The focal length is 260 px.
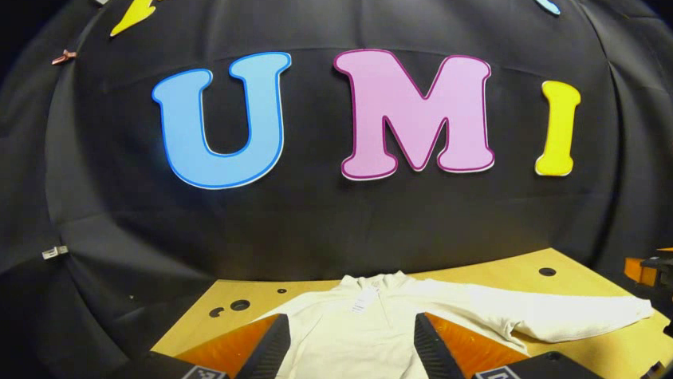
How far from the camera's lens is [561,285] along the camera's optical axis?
0.408 m

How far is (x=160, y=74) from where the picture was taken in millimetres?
467

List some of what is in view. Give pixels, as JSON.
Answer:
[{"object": "wooden bench", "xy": [602, 354]}]

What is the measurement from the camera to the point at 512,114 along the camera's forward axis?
0.487 meters

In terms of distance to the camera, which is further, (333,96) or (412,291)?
(412,291)

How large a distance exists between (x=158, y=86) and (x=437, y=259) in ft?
2.921

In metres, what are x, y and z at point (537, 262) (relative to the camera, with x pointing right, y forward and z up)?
(0.589, 0.551, -0.238)

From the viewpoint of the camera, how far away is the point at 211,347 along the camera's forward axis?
91 millimetres

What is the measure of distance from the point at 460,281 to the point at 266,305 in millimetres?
510

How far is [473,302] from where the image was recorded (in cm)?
43.3

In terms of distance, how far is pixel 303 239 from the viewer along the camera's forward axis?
0.615m

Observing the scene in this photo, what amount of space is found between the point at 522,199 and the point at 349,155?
48.0 cm

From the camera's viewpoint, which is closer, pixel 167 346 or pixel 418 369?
pixel 418 369

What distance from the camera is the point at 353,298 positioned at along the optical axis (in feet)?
1.920

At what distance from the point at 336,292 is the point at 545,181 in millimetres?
676

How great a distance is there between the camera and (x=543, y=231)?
0.582 metres

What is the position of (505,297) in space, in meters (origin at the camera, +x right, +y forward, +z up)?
(0.369, 0.422, -0.264)
